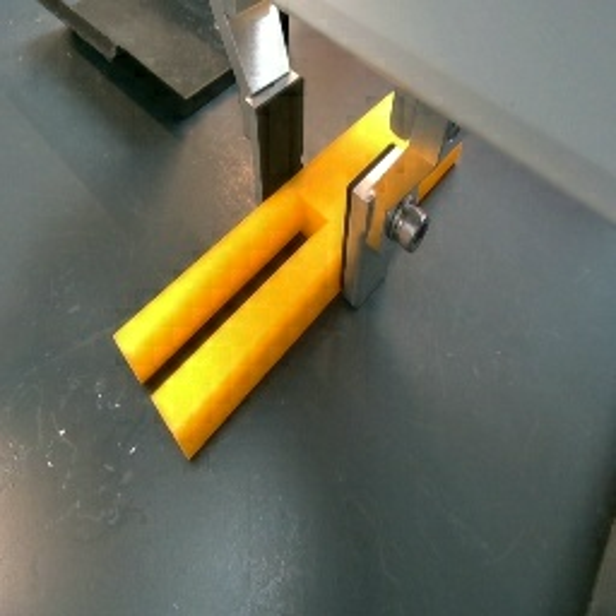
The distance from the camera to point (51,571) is 4 in.
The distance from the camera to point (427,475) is 4 in.
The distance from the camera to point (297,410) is 5 in.
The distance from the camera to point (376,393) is 5 in.
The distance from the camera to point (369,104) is 8 in.
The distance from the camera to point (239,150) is 7 in.
